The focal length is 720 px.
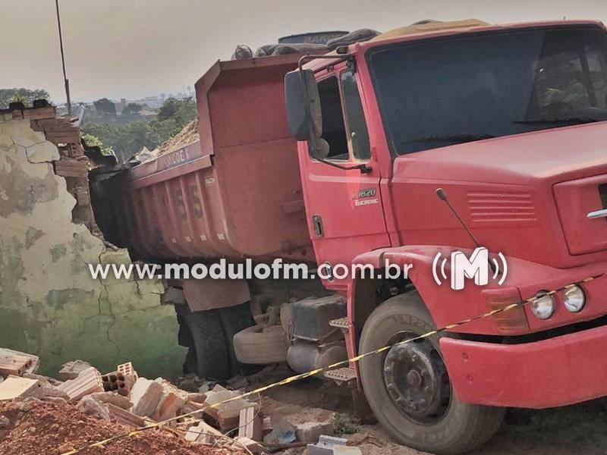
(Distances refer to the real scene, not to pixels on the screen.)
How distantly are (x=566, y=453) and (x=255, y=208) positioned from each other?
311 cm

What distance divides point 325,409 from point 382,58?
2745 millimetres

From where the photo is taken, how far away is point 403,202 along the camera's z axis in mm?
4457

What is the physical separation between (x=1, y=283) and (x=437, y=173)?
183 inches

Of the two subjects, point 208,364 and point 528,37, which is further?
point 208,364

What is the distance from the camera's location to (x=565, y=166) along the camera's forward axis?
12.3ft

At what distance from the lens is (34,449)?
3.83 metres

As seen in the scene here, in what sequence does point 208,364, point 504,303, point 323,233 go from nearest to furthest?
point 504,303 < point 323,233 < point 208,364

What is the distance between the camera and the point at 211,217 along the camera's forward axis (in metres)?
6.43

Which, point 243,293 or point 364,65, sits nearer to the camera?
point 364,65

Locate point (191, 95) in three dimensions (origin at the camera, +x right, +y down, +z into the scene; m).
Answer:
(-1.01, -1.18, 6.50)

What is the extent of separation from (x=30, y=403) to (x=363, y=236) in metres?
2.32

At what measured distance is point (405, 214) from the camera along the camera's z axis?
4461 millimetres

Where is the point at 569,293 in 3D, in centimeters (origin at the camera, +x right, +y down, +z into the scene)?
(132, 33, 360)

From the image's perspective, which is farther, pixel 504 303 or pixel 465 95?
pixel 465 95

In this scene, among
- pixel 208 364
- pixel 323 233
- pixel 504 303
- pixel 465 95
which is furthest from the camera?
pixel 208 364

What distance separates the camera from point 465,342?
3826 mm

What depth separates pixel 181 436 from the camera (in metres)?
4.44

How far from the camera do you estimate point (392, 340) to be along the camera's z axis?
4441 millimetres

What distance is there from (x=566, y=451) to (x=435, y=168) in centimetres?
175

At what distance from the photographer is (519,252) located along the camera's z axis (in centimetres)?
386

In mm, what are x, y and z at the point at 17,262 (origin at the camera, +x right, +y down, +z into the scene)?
(-2738, 331, 6934)

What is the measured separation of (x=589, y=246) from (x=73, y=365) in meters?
4.72
